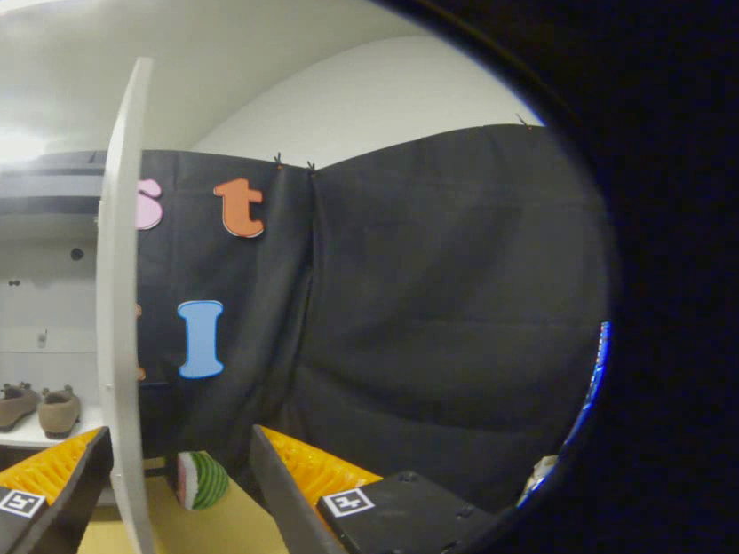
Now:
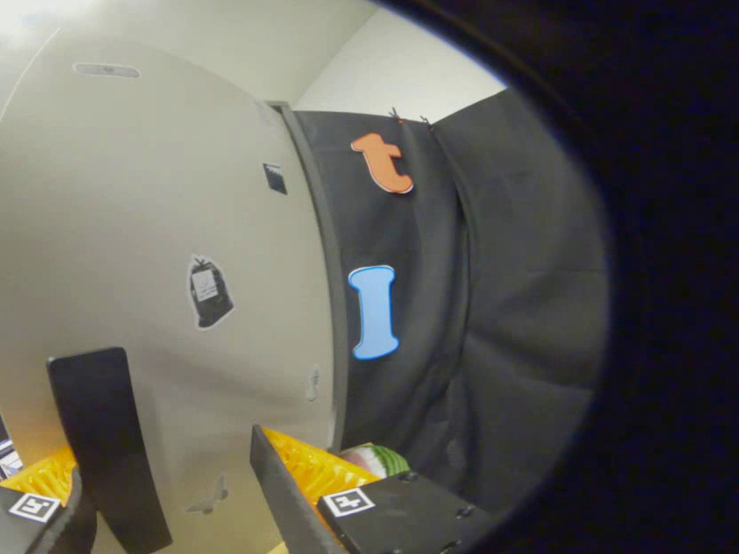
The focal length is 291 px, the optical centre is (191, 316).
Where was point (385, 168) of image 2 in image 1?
[239, 213]
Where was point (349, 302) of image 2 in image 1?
[177, 329]
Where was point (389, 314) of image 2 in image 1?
[214, 342]
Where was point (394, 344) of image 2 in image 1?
[219, 367]
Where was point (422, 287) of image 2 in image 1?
[249, 322]
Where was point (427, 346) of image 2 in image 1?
[251, 372]
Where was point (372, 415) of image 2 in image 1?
[201, 426]
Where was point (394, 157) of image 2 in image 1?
[254, 203]
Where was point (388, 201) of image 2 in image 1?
[232, 244]
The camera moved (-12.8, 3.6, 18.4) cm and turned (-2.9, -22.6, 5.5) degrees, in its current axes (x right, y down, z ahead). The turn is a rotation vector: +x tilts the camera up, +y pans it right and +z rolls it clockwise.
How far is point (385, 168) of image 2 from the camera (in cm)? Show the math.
In image 1: (239, 213)
Lens distortion: too large to triangulate
Estimated depth ≈ 69.4 cm
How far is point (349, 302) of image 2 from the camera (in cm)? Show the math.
In image 1: (177, 329)
Lens distortion: too large to triangulate
Estimated depth ≈ 78.3 cm
